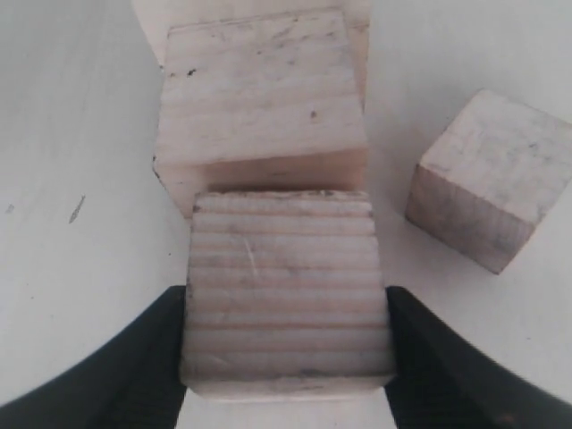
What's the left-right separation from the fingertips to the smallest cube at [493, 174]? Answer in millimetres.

Right 62 mm

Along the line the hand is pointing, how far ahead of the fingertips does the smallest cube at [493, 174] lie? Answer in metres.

0.022 m

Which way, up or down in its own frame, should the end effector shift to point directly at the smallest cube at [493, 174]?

Up

